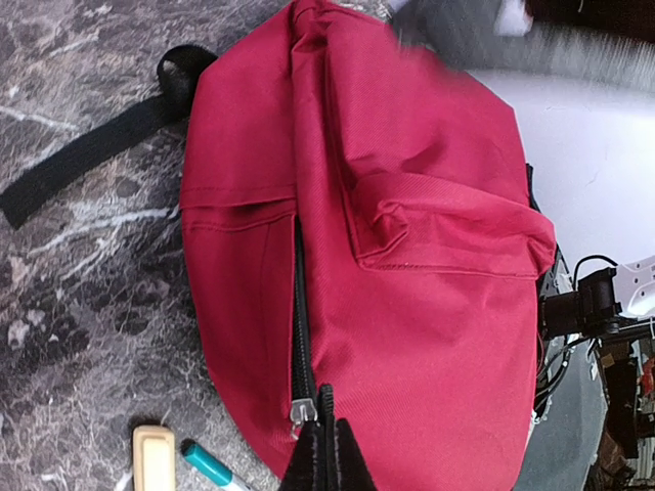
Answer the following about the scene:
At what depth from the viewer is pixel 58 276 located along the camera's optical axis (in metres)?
0.161

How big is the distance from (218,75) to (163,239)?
113 mm

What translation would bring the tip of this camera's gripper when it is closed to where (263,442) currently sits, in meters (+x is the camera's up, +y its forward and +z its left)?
(-0.030, 0.042, 0.026)

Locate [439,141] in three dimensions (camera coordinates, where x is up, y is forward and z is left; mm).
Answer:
(73, 226, -84)

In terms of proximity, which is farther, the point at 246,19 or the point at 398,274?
the point at 246,19

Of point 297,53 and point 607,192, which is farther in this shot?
point 607,192

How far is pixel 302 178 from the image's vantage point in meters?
0.168

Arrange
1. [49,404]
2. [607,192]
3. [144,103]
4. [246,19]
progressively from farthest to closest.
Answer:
1. [607,192]
2. [246,19]
3. [144,103]
4. [49,404]

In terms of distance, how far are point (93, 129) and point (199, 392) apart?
18.2 centimetres

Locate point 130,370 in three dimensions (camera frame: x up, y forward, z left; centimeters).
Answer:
(-7.0, 17.1, 10.6)

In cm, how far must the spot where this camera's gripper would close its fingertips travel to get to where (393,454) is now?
7.1

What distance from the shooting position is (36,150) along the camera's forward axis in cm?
16.6

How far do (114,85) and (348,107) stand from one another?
0.168 meters

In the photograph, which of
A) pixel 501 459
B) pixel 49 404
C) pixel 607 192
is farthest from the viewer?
pixel 607 192

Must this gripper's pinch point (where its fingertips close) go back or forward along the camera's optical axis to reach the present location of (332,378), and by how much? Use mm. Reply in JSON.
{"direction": "forward", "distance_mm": 39}

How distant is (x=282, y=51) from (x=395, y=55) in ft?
0.278

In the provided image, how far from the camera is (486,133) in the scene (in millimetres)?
258

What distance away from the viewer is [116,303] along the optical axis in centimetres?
17.7

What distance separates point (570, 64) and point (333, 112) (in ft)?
0.516

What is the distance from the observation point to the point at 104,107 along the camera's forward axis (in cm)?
19.8

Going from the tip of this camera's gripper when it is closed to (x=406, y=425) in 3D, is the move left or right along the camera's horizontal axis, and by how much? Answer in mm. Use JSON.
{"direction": "right", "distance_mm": 39}

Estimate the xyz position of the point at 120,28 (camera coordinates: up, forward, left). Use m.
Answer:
(0.178, 0.215, 0.161)

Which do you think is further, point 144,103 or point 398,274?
point 144,103

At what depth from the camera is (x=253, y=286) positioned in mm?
149

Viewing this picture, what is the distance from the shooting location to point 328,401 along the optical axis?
9.6 centimetres

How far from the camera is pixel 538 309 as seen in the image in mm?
438

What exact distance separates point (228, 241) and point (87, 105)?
151mm
